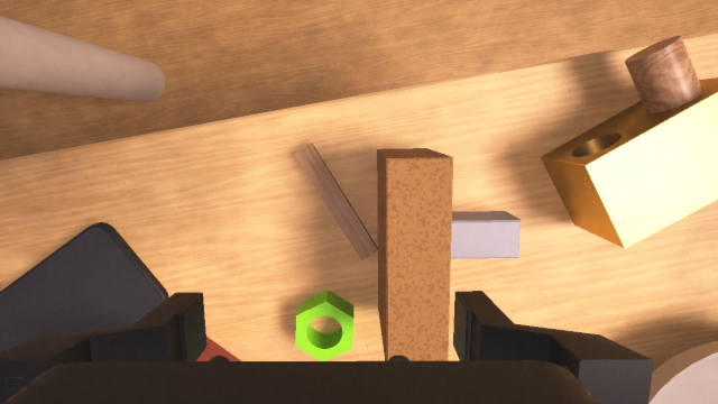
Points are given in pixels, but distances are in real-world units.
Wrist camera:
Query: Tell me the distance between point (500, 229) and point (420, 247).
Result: roughly 75 millimetres
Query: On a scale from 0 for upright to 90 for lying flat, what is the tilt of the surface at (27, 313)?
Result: roughly 90 deg
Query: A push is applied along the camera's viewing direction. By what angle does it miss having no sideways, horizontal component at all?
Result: roughly 11 deg
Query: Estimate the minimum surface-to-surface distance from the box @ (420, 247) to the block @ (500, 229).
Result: roughly 8 millimetres
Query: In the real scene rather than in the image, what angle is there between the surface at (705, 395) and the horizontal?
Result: roughly 0 deg
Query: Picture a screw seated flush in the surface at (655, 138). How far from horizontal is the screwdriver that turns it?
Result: roughly 90 deg
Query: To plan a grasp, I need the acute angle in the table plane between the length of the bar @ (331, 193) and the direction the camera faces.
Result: roughly 27 deg
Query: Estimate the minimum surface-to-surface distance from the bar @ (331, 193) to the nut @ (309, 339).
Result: roughly 33 millimetres
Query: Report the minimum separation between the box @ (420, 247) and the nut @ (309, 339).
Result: roughly 17 millimetres
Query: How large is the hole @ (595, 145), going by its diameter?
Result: roughly 27 millimetres
